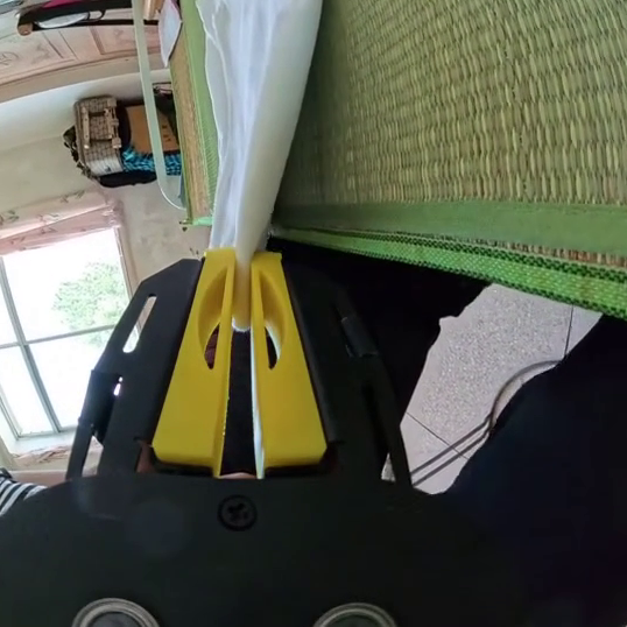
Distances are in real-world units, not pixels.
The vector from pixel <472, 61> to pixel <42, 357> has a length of 12.0 ft.
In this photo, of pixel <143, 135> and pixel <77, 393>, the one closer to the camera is pixel <143, 135>.
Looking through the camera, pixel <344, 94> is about 0.5 ft away.
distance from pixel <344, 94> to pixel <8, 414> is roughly 13.8 ft
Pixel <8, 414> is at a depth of 8.2 ft.
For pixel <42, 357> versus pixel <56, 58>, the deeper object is pixel <42, 357>.
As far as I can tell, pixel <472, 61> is 0.3 ft from the camera.
